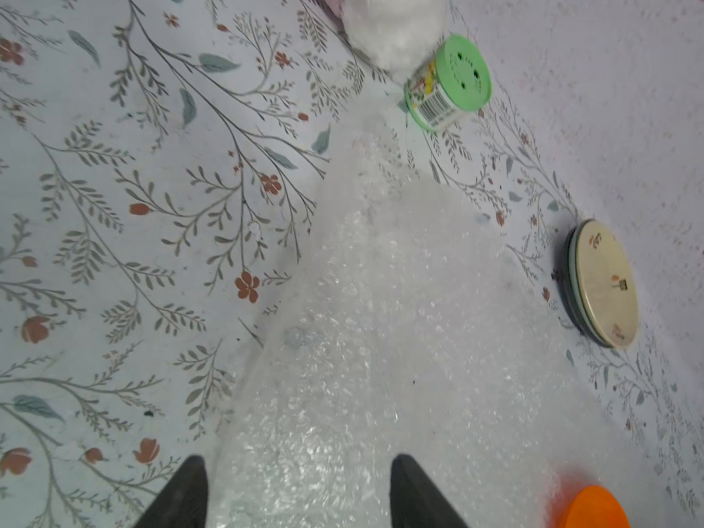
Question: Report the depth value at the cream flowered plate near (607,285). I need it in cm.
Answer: 48.9 cm

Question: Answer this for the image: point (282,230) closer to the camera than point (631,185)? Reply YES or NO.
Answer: YES

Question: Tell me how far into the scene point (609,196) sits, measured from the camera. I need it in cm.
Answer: 56.7 cm

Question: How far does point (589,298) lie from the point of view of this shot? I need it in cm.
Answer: 44.2 cm

